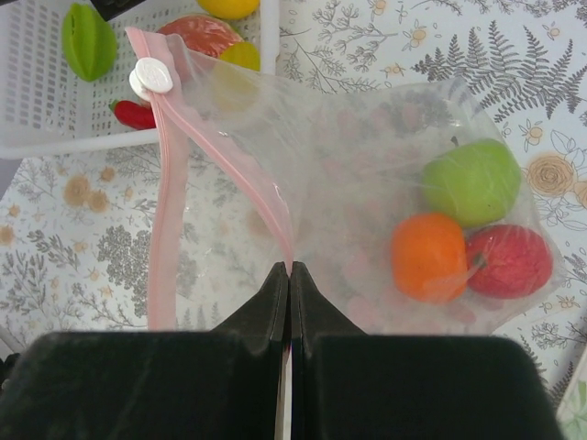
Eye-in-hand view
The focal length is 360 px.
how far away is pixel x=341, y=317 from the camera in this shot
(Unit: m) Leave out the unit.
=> 0.089
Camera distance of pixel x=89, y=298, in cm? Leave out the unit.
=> 47.1
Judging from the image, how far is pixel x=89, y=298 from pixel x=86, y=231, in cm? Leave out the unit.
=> 8.9
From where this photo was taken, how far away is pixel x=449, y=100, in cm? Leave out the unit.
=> 36.5
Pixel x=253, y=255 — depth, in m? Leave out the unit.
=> 0.411
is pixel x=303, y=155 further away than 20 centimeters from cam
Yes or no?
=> yes
